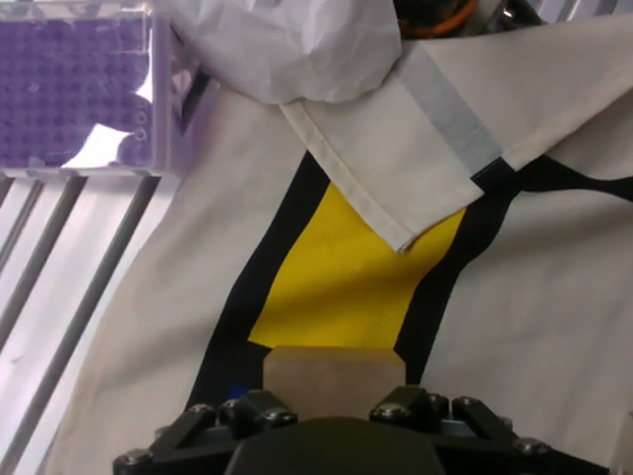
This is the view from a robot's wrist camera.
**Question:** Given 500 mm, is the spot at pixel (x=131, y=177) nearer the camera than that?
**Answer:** yes

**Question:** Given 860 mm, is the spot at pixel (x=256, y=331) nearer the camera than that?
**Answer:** yes

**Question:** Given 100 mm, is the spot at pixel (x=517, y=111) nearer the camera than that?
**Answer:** no

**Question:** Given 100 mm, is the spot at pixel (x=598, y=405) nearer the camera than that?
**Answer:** no

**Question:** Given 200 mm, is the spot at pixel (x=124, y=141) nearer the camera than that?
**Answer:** no

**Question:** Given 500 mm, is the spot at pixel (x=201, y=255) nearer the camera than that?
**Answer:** yes

